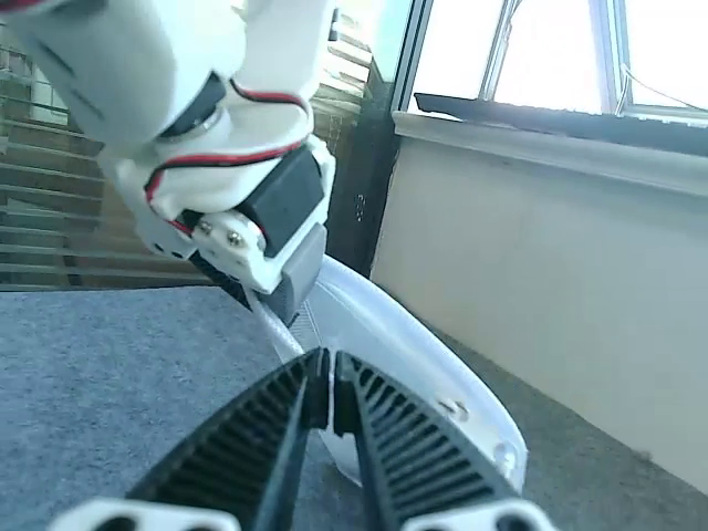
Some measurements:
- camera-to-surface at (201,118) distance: 14.1 cm.
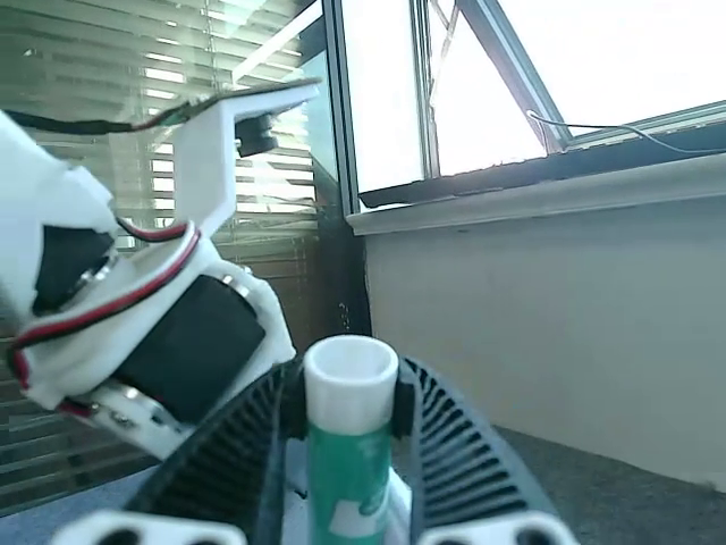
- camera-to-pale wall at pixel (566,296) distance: 51.9 cm.
